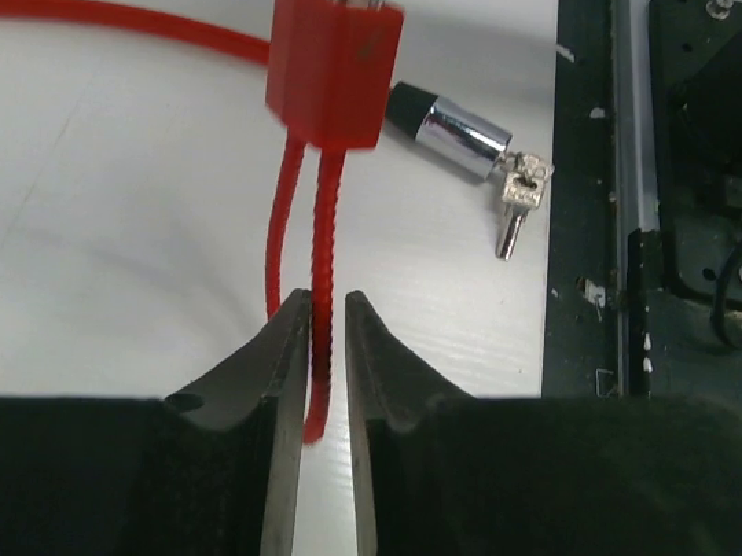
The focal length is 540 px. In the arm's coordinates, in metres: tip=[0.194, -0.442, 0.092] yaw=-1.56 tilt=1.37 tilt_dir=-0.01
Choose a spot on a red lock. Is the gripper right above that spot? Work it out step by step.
Red lock: pixel (333, 47)
Spot straight below the gripper: (325, 300)
Error right in the picture ~ -0.003 m
Error up in the picture ~ 0.027 m
Picture right, in the arm's axes = (cos(yaw), sin(yaw)) = (cos(-1.56), sin(-1.56)) = (0.011, -1.000)
Picture up, in the arm's axes = (-sin(yaw), cos(yaw)) = (1.000, 0.011)
Move = error right * picture right + error up * picture up = -0.003 * (0.011, -1.000) + 0.027 * (1.000, 0.011) = (0.027, 0.003) m
Goal = tip + move = (0.194, -0.442) + (0.027, 0.003) = (0.221, -0.439) m
Length of the move = sqrt(0.027**2 + 0.003**2) = 0.027 m
Lined up (within 0.02 m)? 0.027 >= 0.02, so no
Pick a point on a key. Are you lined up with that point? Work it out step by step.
Key: pixel (525, 181)
Spot straight below the gripper: (325, 300)
Error right in the picture ~ 0.095 m
Error up in the picture ~ 0.081 m
Picture right, in the arm's axes = (cos(yaw), sin(yaw)) = (cos(-1.56), sin(-1.56)) = (0.011, -1.000)
Picture up, in the arm's axes = (-sin(yaw), cos(yaw)) = (1.000, 0.011)
Move = error right * picture right + error up * picture up = 0.095 * (0.011, -1.000) + 0.081 * (1.000, 0.011) = (0.082, -0.094) m
Goal = tip + move = (0.194, -0.442) + (0.082, -0.094) = (0.276, -0.536) m
Length of the move = sqrt(0.082**2 + (-0.094)**2) = 0.125 m
Lined up (within 0.02 m)? 0.125 >= 0.02, so no
